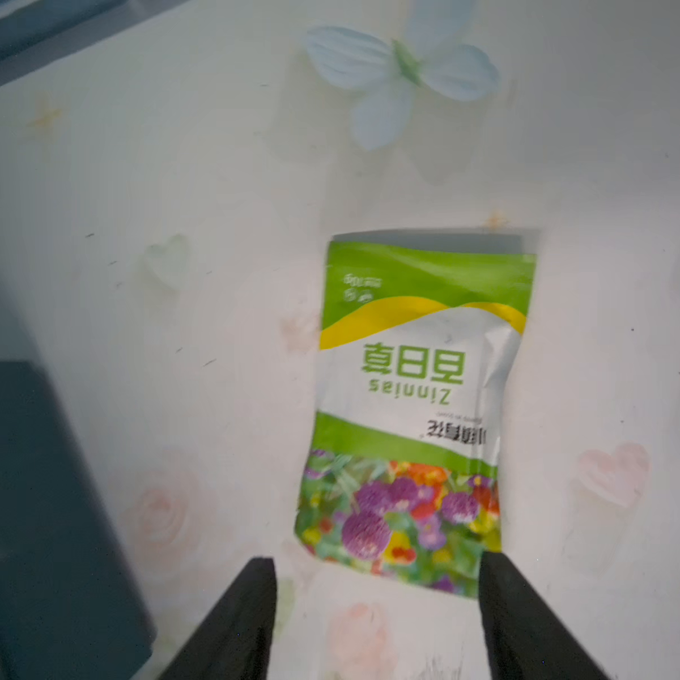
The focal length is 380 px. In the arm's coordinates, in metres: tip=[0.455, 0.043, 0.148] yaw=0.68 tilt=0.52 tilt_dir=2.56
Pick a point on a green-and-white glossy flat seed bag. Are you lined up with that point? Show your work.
Green-and-white glossy flat seed bag: pixel (413, 424)
Where the gripper would land: (405, 450)
Gap right in the image ≈ 0.004 m
Gap up in the image ≈ 0.015 m
Image right, in the arm's axes = (cos(yaw), sin(yaw)) = (cos(0.68), sin(0.68)) = (0.778, 0.629)
Image up, in the arm's axes = (-sin(yaw), cos(yaw)) = (-0.629, 0.778)
Move = gap right × image right + gap up × image up = 0.004 × (0.778, 0.629) + 0.015 × (-0.629, 0.778) = (-0.006, 0.014) m
Goal = tip + move = (0.455, 0.043) + (-0.006, 0.014) = (0.449, 0.057) m
Distance to move = √((-0.006)² + 0.014²) = 0.015 m
Lined up (within 0.02 m)? 0.015 < 0.02, so yes
